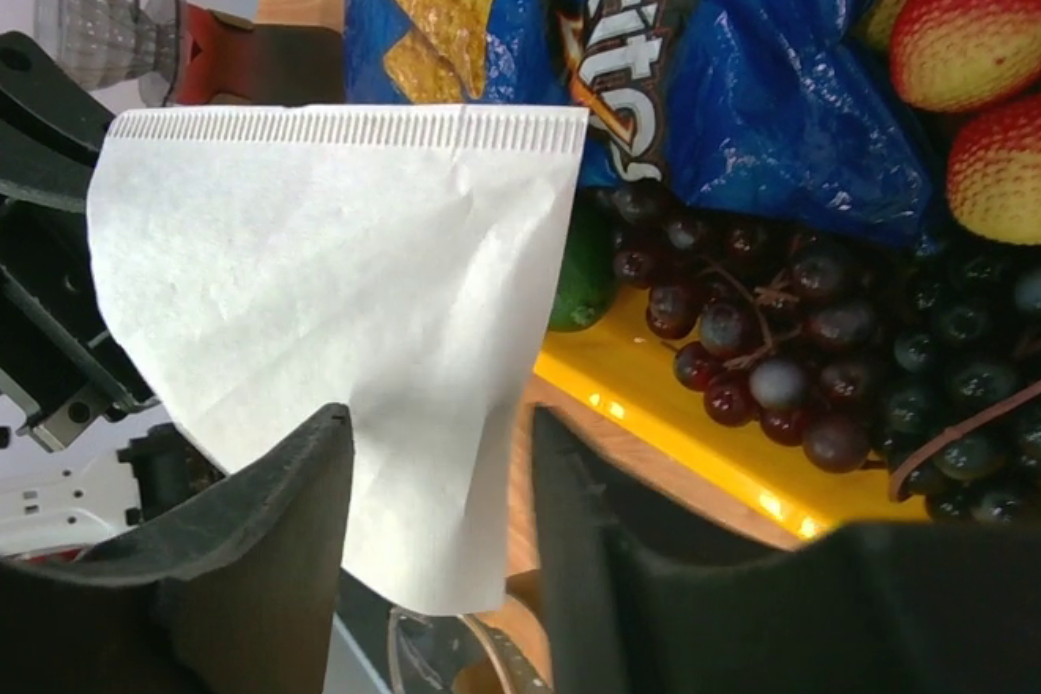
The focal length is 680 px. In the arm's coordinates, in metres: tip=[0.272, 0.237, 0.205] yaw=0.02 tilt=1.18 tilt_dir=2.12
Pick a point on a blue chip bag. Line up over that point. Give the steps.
Blue chip bag: at (450, 22)
Going straight down, the gripper lands at: (414, 416)
Gap right in the image ≈ -0.071 m, after correcting for the viewing angle (in raw pixels, the point is right of the landing spot)
Gap up in the image ≈ 0.140 m
Image right, in the arm's axes = (cos(yaw), sin(yaw)) = (cos(0.02), sin(0.02)) = (1.000, 0.020)
Image up, in the arm's axes = (-sin(yaw), cos(yaw)) = (-0.020, 1.000)
Move = gap right * image right + gap up * image up = -0.071 * (1.000, 0.020) + 0.140 * (-0.020, 1.000) = (-0.074, 0.139) m
New position = tip + move = (0.272, 0.237) + (-0.074, 0.139) = (0.198, 0.376) m
Length of the move = sqrt((-0.074)^2 + 0.139^2) = 0.157 m
Lined up before the move (within 0.02 m)? 0.157 >= 0.02, so no
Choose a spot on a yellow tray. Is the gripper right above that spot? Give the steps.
Yellow tray: at (608, 361)
Going straight down, the gripper lands at: (414, 416)
Gap right in the image ≈ -0.064 m, after correcting for the viewing angle (in raw pixels, the point is right of the landing spot)
Gap up in the image ≈ 0.012 m
Image right, in the arm's axes = (cos(yaw), sin(yaw)) = (cos(0.02), sin(0.02)) = (1.000, 0.020)
Image up, in the arm's axes = (-sin(yaw), cos(yaw)) = (-0.020, 1.000)
Move = gap right * image right + gap up * image up = -0.064 * (1.000, 0.020) + 0.012 * (-0.020, 1.000) = (-0.064, 0.011) m
New position = tip + move = (0.272, 0.237) + (-0.064, 0.011) = (0.208, 0.248) m
Length of the move = sqrt((-0.064)^2 + 0.011^2) = 0.065 m
Lined up (within 0.02 m)? 0.065 >= 0.02, so no
